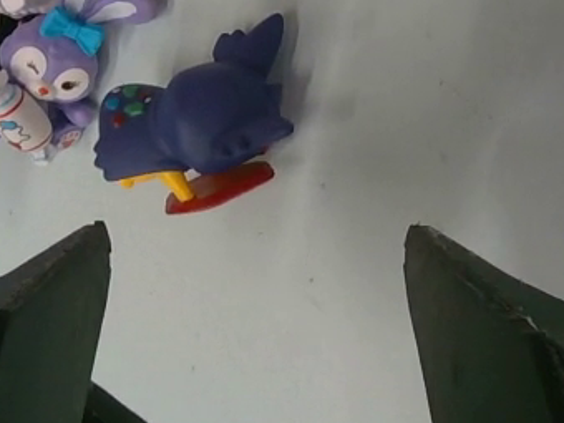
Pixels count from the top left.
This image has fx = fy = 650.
Q: what depth is pixel <538, 191> at
Roughly is fine.
A: 17 cm
Q: what depth is pixel <211, 196> at
Roughly is fine.
A: 20 cm
Q: what depth is pixel <402, 287> at
Roughly is fine.
A: 20 cm
Q: what depth is pixel <274, 219> at
Roughly is fine.
A: 22 cm
Q: what depth is pixel <418, 105> at
Roughly is fine.
A: 19 cm
Q: what depth is pixel <211, 234> at
Roughly is fine.
A: 24 cm
Q: Guess how far pixel <523, 93> is from the lens. Roughly is fine.
A: 17 cm
Q: If you stretched a string from pixel <211, 196> straight to pixel <418, 105>, how long would it be? Roughly is fine.
A: 7 cm
